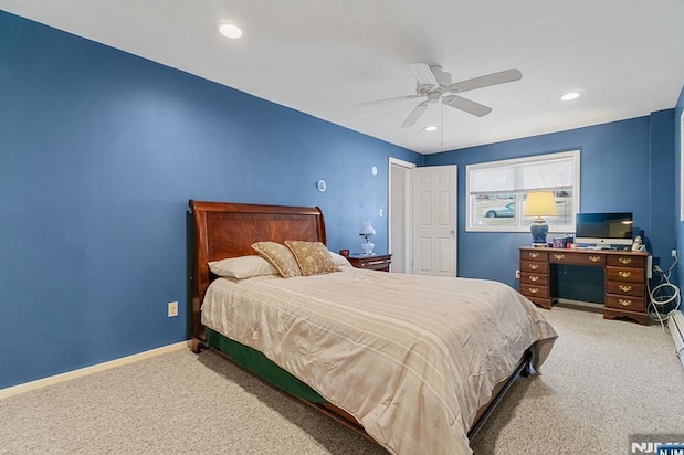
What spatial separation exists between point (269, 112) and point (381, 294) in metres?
2.49

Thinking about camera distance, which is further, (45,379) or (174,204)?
(174,204)

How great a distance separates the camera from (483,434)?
65.4 inches

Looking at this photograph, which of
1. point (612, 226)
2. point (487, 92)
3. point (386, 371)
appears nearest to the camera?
point (386, 371)

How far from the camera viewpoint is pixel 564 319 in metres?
3.66

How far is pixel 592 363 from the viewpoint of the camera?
2475mm

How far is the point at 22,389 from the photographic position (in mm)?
2097

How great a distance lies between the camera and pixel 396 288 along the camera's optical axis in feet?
7.42

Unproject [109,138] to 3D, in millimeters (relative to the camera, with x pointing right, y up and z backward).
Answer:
(-1816, 697, -2465)

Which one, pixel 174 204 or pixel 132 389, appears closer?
pixel 132 389

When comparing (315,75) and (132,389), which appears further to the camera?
(315,75)

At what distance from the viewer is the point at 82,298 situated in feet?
7.63

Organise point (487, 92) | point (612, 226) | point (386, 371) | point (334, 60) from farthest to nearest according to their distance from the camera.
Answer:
point (612, 226) → point (487, 92) → point (334, 60) → point (386, 371)

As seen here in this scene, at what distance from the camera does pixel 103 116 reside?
2.44 m

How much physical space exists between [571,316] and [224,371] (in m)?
3.96

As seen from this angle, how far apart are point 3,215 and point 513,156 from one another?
5724mm

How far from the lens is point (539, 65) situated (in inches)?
104

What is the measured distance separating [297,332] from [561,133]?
469 centimetres

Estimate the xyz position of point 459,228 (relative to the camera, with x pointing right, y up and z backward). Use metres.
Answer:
(2.06, -0.01, -5.46)

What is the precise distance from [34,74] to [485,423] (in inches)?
144

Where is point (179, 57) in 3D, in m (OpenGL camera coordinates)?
(-1.35, 1.41, -2.62)

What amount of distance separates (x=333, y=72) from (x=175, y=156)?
161 centimetres

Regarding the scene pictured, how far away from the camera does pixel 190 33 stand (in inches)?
89.5
